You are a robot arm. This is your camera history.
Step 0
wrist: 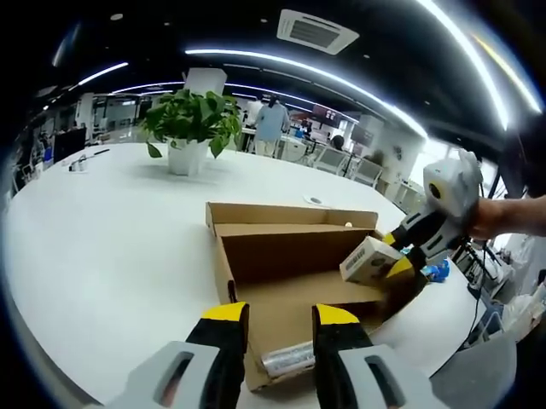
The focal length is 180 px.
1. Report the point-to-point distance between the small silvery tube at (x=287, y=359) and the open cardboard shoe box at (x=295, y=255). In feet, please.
0.5 ft
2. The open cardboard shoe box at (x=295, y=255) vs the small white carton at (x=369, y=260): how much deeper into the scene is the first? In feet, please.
0.2 ft
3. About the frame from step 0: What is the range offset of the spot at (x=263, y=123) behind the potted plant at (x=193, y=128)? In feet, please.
6.6 ft
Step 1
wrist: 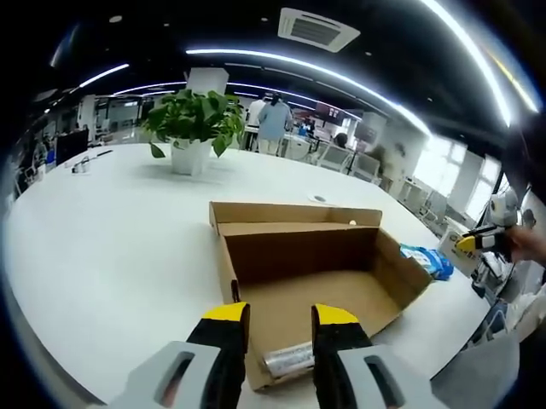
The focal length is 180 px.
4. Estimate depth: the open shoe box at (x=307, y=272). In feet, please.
1.0 ft
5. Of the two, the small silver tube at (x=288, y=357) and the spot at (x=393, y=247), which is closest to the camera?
the small silver tube at (x=288, y=357)
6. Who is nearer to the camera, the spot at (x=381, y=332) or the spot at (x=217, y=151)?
the spot at (x=381, y=332)
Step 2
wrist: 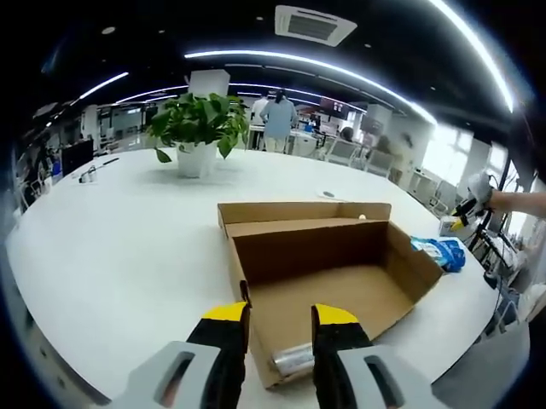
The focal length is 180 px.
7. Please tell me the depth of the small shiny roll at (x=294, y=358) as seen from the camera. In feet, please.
0.5 ft
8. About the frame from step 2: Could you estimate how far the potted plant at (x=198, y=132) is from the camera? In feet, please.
1.4 ft
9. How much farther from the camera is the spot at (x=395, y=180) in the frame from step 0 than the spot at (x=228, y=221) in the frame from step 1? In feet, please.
9.3 ft
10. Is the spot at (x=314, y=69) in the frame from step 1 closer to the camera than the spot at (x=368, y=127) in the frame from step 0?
yes
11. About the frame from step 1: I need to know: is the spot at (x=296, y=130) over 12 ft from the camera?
yes
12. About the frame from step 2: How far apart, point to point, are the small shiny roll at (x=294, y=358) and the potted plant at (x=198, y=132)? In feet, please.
1.8 ft
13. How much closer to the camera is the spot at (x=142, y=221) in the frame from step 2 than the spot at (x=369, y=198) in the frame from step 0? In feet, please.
1.9 ft
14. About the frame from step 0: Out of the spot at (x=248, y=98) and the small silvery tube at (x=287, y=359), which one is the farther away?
the spot at (x=248, y=98)
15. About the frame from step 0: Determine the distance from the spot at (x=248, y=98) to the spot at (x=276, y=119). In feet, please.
12.6 ft
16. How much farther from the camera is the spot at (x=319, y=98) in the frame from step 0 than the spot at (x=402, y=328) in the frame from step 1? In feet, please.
14.4 ft
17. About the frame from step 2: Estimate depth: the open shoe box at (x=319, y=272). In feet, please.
0.9 ft
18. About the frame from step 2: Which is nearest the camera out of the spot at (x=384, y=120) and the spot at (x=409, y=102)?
the spot at (x=409, y=102)
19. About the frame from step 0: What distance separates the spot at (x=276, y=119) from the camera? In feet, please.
7.9 ft
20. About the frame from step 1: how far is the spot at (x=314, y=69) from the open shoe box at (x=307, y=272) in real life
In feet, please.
15.5 ft
